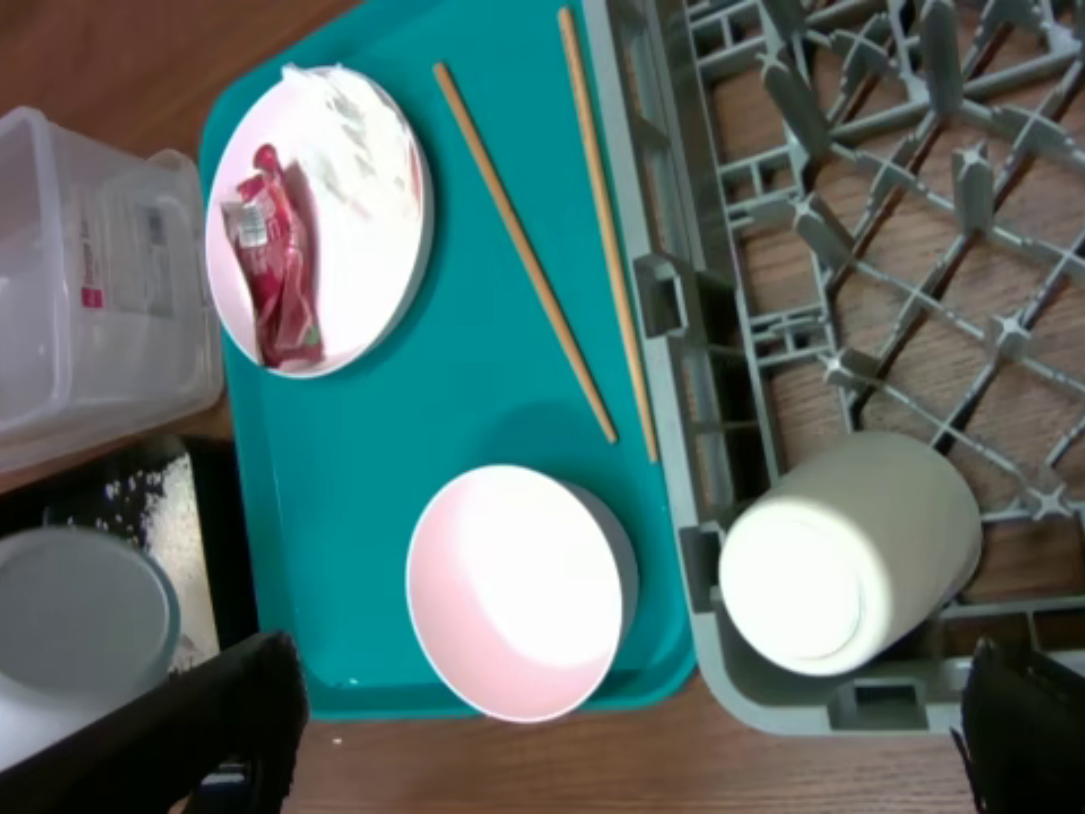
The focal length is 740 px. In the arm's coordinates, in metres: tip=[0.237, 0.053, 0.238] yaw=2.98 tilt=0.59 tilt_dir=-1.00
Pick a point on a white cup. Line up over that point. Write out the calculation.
White cup: pixel (851, 550)
Where the gripper would land: (817, 525)
Gap right in the picture ≈ 0.010 m
Gap up in the picture ≈ -0.006 m
Picture right, in the arm's axes = (cos(yaw), sin(yaw)) = (cos(2.98), sin(2.98)) = (-0.987, 0.161)
Picture up, in the arm's axes = (-sin(yaw), cos(yaw)) = (-0.161, -0.987)
Move = gap right · picture right + gap up · picture up = 0.010 · (-0.987, 0.161) + (-0.006) · (-0.161, -0.987) = (-0.009, 0.008) m
New position = tip + move = (0.237, 0.053) + (-0.009, 0.008) = (0.228, 0.061) m
Distance to move = √((-0.009)² + 0.008²) = 0.012 m
Lined up before moving (within 0.02 m)? 0.012 < 0.02, so yes
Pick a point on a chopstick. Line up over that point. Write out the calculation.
Chopstick: pixel (439, 68)
Where the gripper would land: (817, 525)
Gap right in the picture ≈ -0.236 m
Gap up in the picture ≈ 0.227 m
Picture right, in the arm's axes = (cos(yaw), sin(yaw)) = (cos(2.98), sin(2.98)) = (-0.987, 0.161)
Picture up, in the arm's axes = (-sin(yaw), cos(yaw)) = (-0.161, -0.987)
Move = gap right · picture right + gap up · picture up = -0.236 · (-0.987, 0.161) + 0.227 · (-0.161, -0.987) = (0.196, -0.262) m
New position = tip + move = (0.237, 0.053) + (0.196, -0.262) = (0.433, -0.209) m
Distance to move = √(0.196² + (-0.262)²) = 0.327 m
Lined up before moving (within 0.02 m)? 0.327 ≥ 0.02, so no
